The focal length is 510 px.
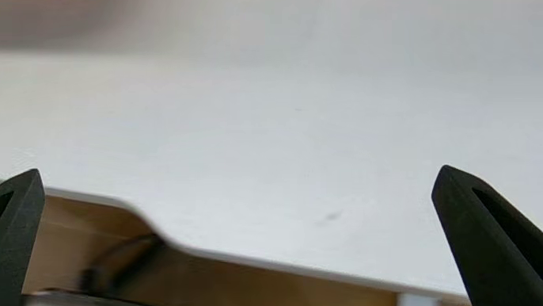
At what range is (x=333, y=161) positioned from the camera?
347 millimetres

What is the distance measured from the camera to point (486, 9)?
0.395 metres

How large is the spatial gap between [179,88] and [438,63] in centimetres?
18.1

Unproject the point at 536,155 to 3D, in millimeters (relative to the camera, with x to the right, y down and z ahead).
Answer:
(159, 3, 342)

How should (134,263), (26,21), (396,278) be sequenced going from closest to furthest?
(396,278) → (26,21) → (134,263)

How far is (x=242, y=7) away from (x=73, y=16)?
14.2cm

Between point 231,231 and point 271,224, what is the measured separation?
2.6cm

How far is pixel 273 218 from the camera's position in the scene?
1.080 ft

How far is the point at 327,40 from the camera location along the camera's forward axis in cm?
39.2

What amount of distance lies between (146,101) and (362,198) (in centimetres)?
16.9

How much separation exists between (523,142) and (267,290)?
549 millimetres

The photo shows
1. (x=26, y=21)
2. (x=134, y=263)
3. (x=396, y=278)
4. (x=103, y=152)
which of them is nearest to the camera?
(x=396, y=278)

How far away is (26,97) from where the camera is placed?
385 millimetres

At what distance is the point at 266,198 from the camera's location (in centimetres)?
33.6

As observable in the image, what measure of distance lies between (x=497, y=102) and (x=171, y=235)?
22.8 cm

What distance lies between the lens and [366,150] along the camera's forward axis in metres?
0.349

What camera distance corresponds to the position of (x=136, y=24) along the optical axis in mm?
410

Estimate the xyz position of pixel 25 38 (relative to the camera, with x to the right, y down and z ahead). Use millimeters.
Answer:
(-206, -97, 412)

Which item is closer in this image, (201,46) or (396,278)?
(396,278)

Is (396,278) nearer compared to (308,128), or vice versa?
(396,278)

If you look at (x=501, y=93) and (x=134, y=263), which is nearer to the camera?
(x=501, y=93)

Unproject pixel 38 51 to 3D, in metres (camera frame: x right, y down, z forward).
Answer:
(-0.191, -0.084, 0.405)

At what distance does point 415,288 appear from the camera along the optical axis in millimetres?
307
